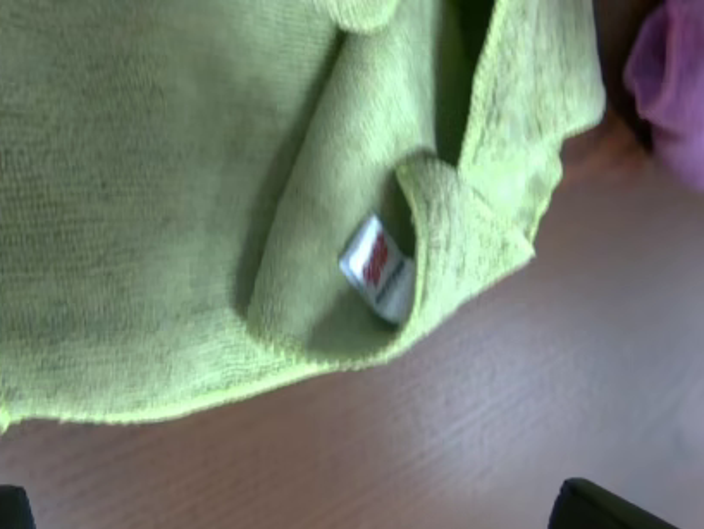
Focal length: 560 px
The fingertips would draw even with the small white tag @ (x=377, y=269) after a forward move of 8.2 centimeters.
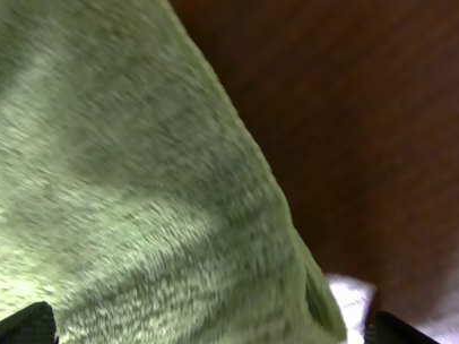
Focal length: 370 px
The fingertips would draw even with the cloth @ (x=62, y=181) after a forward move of 2.1 centimeters.
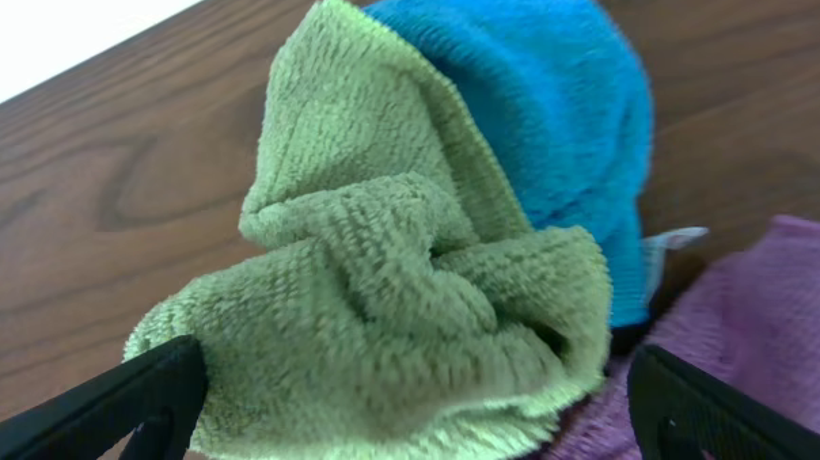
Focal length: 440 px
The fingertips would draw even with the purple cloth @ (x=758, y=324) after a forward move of 2.6 centimeters.
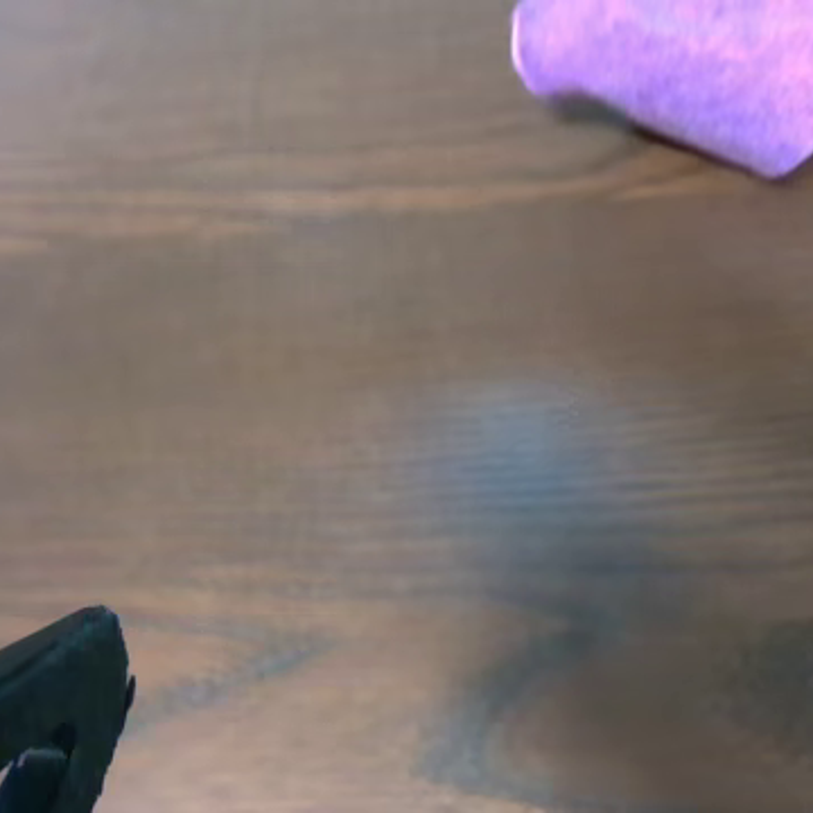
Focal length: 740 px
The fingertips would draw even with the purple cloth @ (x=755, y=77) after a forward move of 22.2 centimeters.
